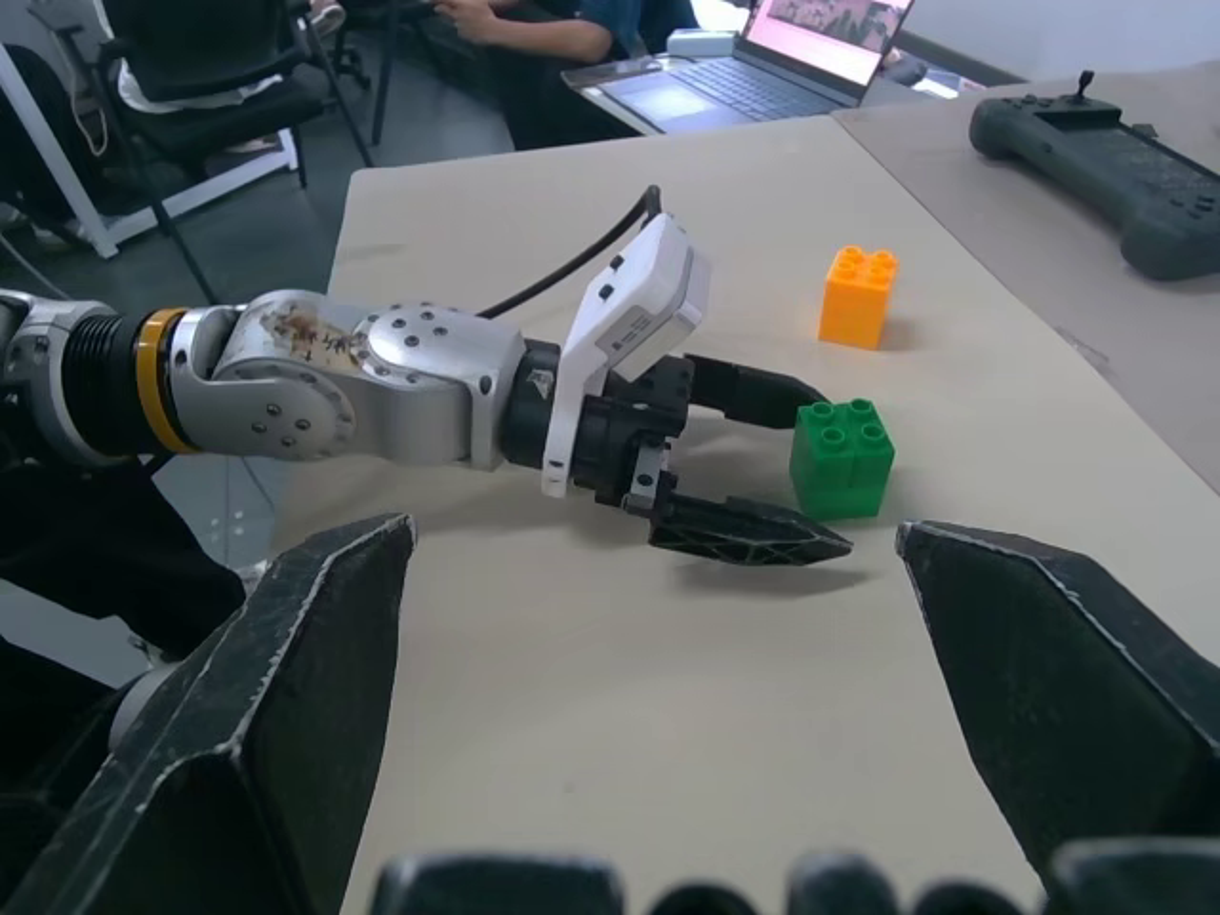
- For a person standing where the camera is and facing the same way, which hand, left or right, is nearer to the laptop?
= right
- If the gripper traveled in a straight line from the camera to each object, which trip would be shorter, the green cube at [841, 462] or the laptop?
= the green cube
